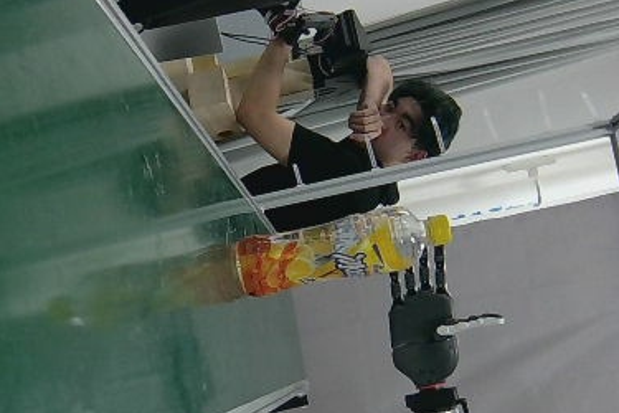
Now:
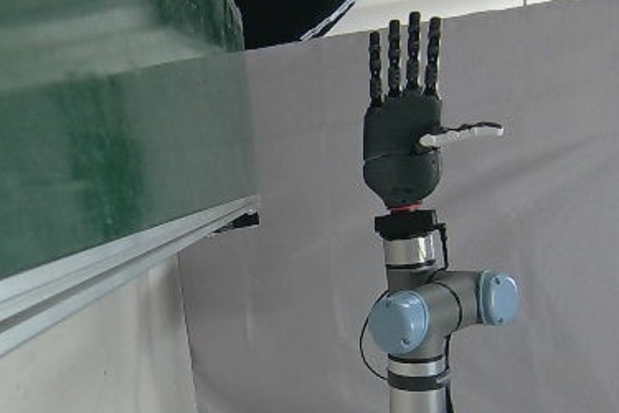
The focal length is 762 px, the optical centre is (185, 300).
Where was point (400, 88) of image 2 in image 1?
[415, 289]
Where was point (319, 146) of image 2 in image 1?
[356, 335]
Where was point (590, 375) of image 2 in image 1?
out of view
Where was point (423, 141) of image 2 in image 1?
[439, 330]
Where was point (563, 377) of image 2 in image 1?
out of view
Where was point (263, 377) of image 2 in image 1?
out of view
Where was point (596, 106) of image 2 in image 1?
[594, 292]
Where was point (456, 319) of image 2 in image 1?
out of view
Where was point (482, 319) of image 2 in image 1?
out of view
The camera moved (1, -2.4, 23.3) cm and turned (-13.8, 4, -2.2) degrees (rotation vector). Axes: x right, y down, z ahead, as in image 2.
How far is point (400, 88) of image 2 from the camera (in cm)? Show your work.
Match in image 1: (415, 289)
Lens distortion: small
With the camera's turn undone = (415, 289) rotated by (13.8, -4, 2.2) degrees = (368, 111)
Shift in x = 368 − 400 = -32 px
Pixels from centre = 368 − 185 = 183 px
Depth = (focal length × move right − pixels from centre × move ahead) ÷ shift = (762 × 1 − 183 × 23.3) ÷ (-32) = (762 − 4263.9) ÷ (-32) = -3501.9 ÷ (-32) = 109.4 cm
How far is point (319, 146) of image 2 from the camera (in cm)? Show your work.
Match in image 1: (356, 335)
Lens distortion: small
With the camera's turn undone = (356, 335) rotated by (13.8, -4, 2.2) degrees = (305, 156)
Shift in x = 305 − 319 = -14 px
Pixels from centre = 305 − 185 = 120 px
Depth = (focal length × move right − pixels from centre × move ahead) ÷ shift = (762 × 1 − 120 × 23.3) ÷ (-14) = (762 − 2796) ÷ (-14) = -2034 ÷ (-14) = 145.3 cm
